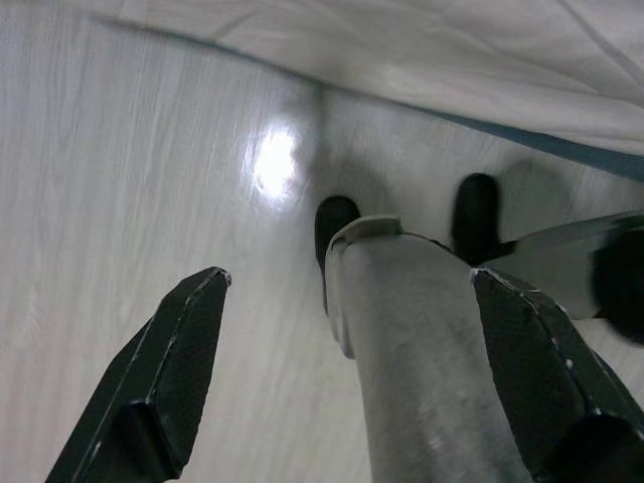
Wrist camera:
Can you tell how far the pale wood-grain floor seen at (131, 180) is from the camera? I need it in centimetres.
~57.1 centimeters
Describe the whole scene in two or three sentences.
The camera looks down at a pale, shiny floor with a bright light reflection on it. A person in light-coloured trousers and dark footwear is at the centre and right, and a light cloth with a blue-green edge runs across the top. Two dark gripper fingers reach in from the lower left and lower right.
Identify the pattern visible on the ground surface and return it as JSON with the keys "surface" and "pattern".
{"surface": "floor", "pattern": "wood grain"}
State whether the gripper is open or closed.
The gripper is open.
